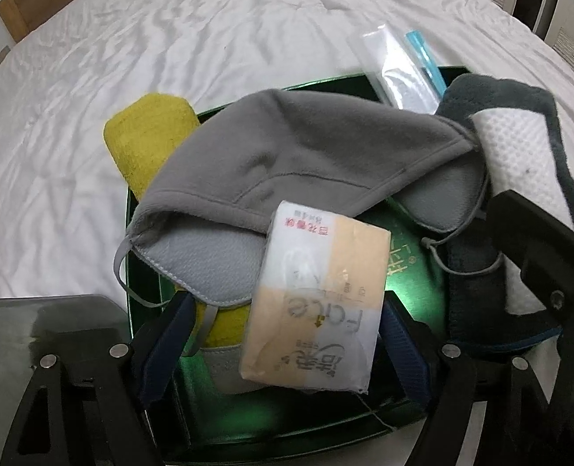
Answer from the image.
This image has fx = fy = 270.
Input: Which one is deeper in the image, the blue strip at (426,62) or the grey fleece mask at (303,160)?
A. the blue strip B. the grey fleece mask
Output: A. the blue strip
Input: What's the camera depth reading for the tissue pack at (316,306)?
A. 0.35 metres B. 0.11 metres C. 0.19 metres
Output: B. 0.11 metres
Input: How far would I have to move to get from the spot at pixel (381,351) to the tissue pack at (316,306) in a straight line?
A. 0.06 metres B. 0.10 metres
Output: A. 0.06 metres
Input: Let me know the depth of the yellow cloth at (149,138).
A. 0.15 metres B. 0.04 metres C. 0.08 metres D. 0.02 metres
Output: A. 0.15 metres
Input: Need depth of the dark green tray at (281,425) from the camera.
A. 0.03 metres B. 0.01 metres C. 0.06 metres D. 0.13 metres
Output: D. 0.13 metres
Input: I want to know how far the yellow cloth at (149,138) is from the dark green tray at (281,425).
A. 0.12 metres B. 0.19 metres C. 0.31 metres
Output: B. 0.19 metres
